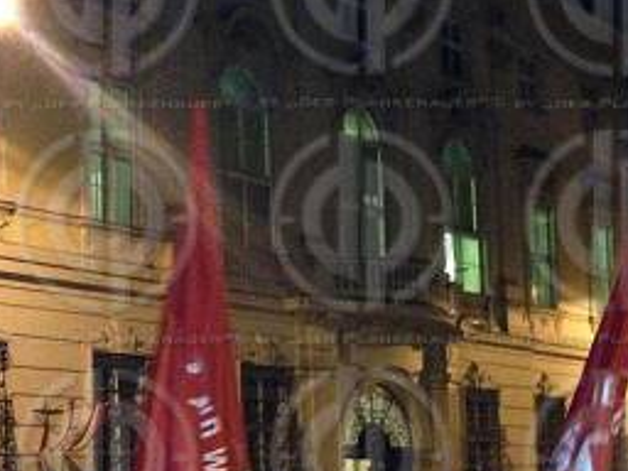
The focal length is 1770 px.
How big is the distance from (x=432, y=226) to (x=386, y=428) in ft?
12.7

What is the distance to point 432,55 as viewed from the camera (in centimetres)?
3135

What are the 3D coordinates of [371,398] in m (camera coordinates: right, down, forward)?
(0.92, 2.61, 28.34)

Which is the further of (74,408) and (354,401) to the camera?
(354,401)

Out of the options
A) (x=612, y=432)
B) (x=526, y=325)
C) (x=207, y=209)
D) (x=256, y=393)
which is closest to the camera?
(x=207, y=209)

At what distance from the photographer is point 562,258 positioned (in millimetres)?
36072

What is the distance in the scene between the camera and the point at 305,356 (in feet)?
86.7

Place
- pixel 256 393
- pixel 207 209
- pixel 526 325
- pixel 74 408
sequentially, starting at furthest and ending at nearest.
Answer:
pixel 526 325
pixel 256 393
pixel 74 408
pixel 207 209

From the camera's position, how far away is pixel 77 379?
21.7 meters

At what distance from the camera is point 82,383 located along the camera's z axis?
21.8 m

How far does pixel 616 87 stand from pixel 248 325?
16.3m

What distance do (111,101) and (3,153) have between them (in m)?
2.10

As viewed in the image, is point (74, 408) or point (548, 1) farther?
point (548, 1)

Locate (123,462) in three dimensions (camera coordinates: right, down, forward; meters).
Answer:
(-2.41, 2.88, 22.29)

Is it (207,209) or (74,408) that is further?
(74,408)

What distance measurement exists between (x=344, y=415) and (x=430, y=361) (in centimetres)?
290

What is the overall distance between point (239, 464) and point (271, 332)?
65.5 feet

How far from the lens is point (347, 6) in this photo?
2864 cm

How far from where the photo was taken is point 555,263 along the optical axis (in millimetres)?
35679

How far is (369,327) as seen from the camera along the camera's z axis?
1100 inches

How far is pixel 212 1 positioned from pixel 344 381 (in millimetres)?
6265

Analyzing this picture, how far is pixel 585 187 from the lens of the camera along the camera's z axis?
122ft

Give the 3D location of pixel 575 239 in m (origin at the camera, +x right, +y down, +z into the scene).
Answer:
(5.34, 0.09, 36.65)
